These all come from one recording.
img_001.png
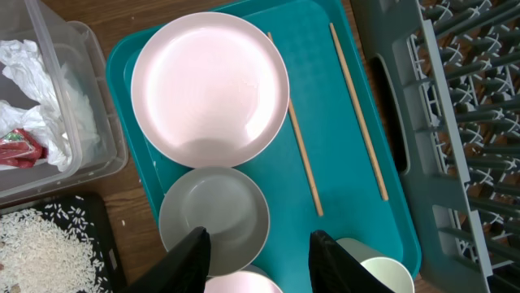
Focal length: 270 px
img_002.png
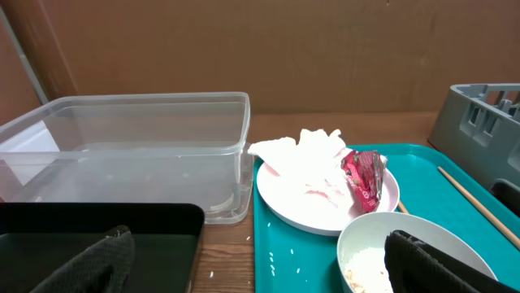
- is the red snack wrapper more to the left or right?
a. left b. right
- b.
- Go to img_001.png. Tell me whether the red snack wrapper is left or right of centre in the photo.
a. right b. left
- b.
